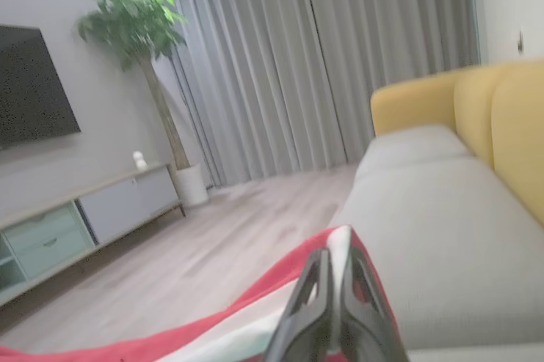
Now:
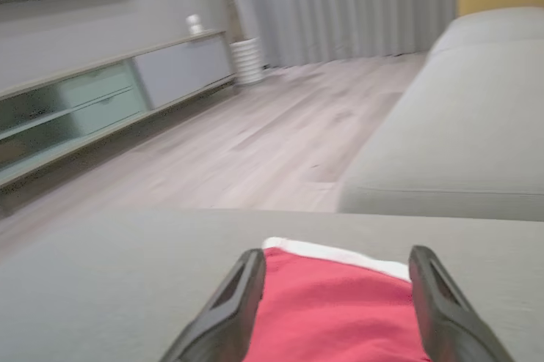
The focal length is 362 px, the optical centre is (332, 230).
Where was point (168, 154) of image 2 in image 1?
[116, 288]
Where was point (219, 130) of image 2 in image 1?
[167, 256]
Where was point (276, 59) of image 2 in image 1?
[220, 179]
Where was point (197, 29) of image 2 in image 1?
[141, 164]
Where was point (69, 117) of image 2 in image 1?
[11, 264]
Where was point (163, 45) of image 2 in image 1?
[109, 183]
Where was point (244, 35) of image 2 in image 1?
[187, 163]
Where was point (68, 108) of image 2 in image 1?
[11, 255]
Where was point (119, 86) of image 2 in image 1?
[64, 227]
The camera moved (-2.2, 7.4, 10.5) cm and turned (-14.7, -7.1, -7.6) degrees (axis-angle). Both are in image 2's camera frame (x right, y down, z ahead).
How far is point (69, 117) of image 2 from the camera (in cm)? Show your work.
Same point in image 1: (11, 264)
Lens distortion: too large to triangulate
Depth by eye ≈ 184.7 cm
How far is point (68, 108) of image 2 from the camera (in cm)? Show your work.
Same point in image 1: (11, 255)
Lens distortion: too large to triangulate
Depth by eye ≈ 181.2 cm
